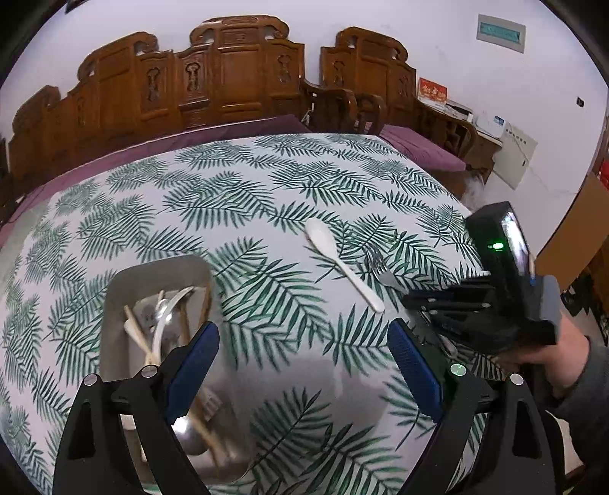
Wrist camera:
### Please tell me the depth of the grey metal tray near x=126, y=281 as seen from the camera. Measure in cm.
about 20.2 centimeters

### Can you tell how far the fork near x=380, y=268 is from the camera? Measure in cm.
about 30.1 centimeters

### What's the spatial distance between the grey metal tray near x=126, y=281 and the fork near x=380, y=268? Measure in cm.
about 31.4 centimeters

### What distance separates the spot at x=113, y=340 from the camera? Measure in cm.
about 16.4 centimeters

### How much distance lies between the spot at x=113, y=340 and the spot at x=467, y=165, point to point? Measure in cm.
about 179.7 centimeters

### Which object has the greater depth, the spot at x=280, y=352 or the spot at x=310, y=300?
the spot at x=310, y=300

### From where the camera is, is the spot at x=229, y=219 the more distant one compared to the spot at x=210, y=174?
no

### From the camera's point of view, which is nearer: the spot at x=467, y=165 or the spot at x=294, y=459?
the spot at x=294, y=459

